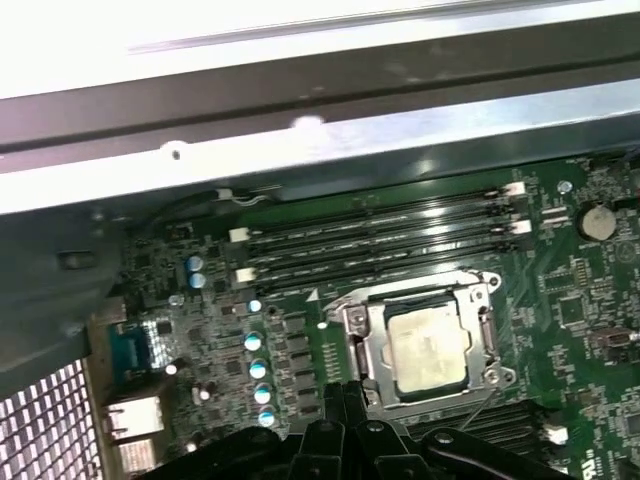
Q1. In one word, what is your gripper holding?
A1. Nothing

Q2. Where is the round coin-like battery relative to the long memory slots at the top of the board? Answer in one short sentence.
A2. The round battery is to the right of the long memory slots.

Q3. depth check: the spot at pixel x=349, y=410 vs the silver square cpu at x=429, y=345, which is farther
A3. The silver square cpu at x=429, y=345

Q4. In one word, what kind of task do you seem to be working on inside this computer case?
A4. Assembly

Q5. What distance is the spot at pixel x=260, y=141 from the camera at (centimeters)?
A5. 6.9 cm

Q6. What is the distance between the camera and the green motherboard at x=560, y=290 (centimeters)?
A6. 23.2 cm

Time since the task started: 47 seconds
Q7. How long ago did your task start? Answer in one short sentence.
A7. The task started 47 seconds ago.

